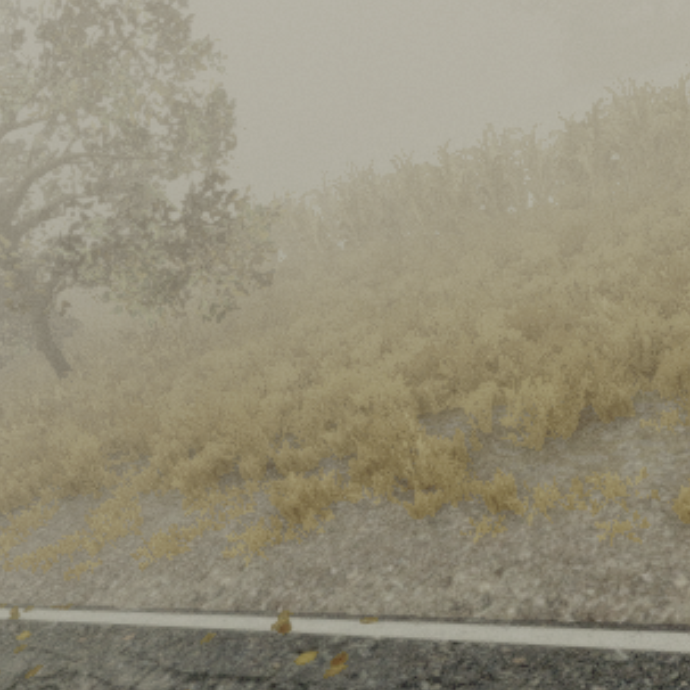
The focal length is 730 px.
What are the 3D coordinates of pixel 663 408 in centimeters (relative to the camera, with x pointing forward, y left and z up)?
(654, -290, -61)

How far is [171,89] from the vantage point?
44.8 feet

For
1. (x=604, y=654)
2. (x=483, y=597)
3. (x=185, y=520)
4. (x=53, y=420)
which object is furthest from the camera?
(x=53, y=420)

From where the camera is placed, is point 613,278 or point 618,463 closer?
point 618,463

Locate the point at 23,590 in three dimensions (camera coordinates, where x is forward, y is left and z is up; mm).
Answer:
(7570, 3448, -2665)

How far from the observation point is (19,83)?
14.4 metres

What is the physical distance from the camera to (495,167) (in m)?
16.1

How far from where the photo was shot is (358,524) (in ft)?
21.2

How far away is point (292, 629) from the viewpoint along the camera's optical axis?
5.06 metres

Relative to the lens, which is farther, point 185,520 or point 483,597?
point 185,520

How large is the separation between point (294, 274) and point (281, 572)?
12079 mm

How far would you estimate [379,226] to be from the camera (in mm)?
18070

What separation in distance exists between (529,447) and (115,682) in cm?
402

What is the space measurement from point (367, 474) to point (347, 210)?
12.0 m

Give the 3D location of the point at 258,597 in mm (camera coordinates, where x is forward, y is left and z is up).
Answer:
(5836, 728, -2133)

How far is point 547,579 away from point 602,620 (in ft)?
2.13

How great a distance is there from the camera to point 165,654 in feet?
17.3

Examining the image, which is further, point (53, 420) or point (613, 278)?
point (53, 420)

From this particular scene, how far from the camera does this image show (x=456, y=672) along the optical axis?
4.05 m

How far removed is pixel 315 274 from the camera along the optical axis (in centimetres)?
1685

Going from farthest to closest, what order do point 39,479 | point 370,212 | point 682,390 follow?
point 370,212
point 39,479
point 682,390
